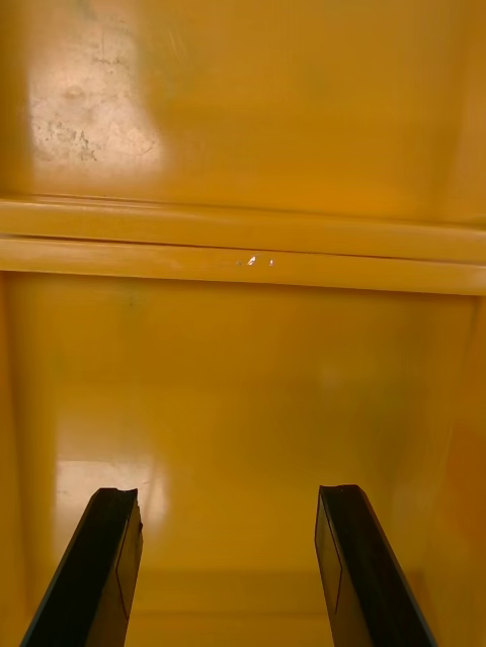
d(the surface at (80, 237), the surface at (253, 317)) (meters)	0.117
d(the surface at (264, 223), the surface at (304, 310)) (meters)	0.089
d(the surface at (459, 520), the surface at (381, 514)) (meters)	0.051
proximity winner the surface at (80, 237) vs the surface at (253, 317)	surface at (80, 237)
